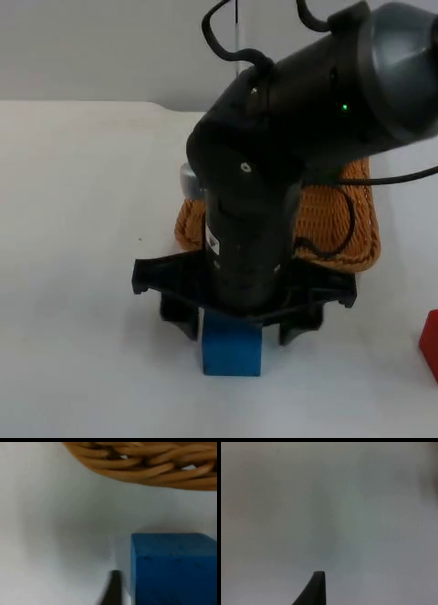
What depth would a depth sensor at the camera report for the spot at pixel (104, 538) in cm?
14.4
Estimate the distance between the camera and the blue cube near (172, 568). Answer in cm.
9.3
Calculate the distance from the spot at pixel (150, 581) to the blue cube near (172, 568). Answer in cm.
1.2
The spot at pixel (185, 500): more than 7 cm from the lens or not? Reply YES or NO.
YES
What's the distance from my viewpoint to the spot at pixel (41, 531) in cm?
14.6
distance camera the spot at pixel (81, 511)
Answer in cm.
14.2
What depth would a depth sensor at the camera report for the spot at pixel (185, 530) in cm?
13.9
Would you say the spot at pixel (150, 581) or the spot at pixel (81, 538) is farther from the camera?
spot at pixel (81, 538)
